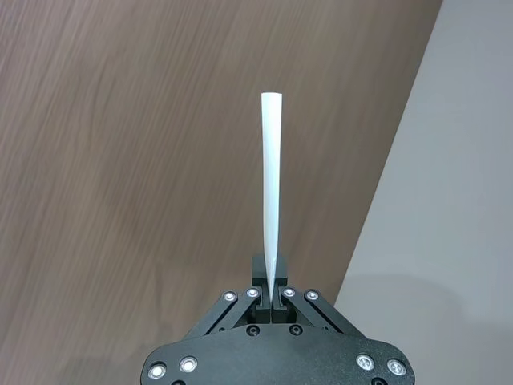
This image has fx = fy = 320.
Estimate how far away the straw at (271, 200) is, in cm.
15.5
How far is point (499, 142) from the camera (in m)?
0.596
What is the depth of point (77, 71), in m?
0.245
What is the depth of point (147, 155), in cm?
31.1
